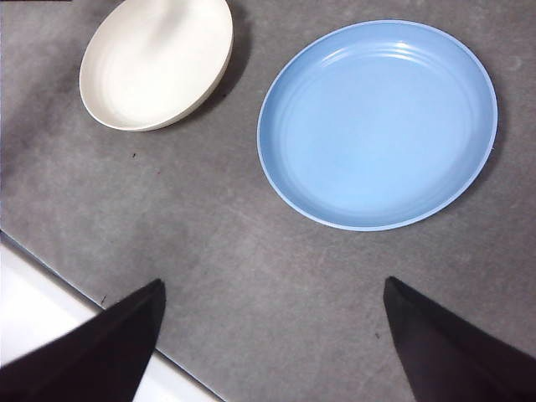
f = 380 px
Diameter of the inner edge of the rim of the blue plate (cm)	18.1
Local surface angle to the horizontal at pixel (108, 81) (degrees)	25
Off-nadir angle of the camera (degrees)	26
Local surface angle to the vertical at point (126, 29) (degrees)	56
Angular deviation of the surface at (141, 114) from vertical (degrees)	76
